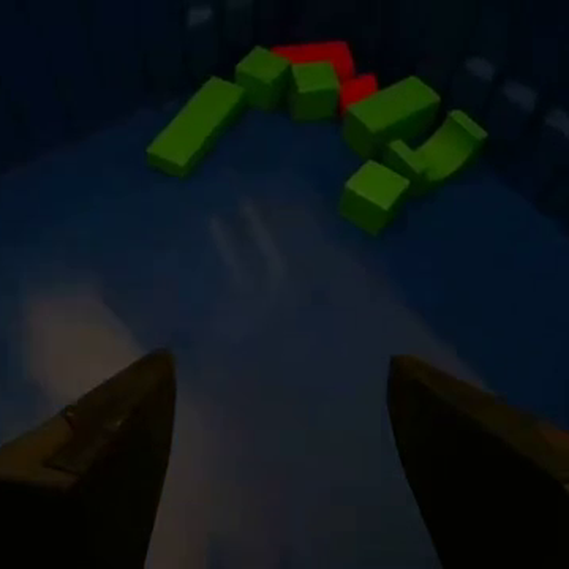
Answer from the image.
> If the wrist rolled 180 degrees so the camera is upside down, would the green block at (185, 141) show up to the right or left of the greenish rectangular block at (392, 116)? Format: JSON
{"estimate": "right"}
> From the camera's angle, does the green block at (185, 141) head right if it's pushed at the red block at (361, 86)? Format: JSON
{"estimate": "yes"}
> In a 180-degree rotated copy of this photo, is the gripper to the left of the greenish rectangular block at (392, 116)? Format: JSON
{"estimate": "no"}
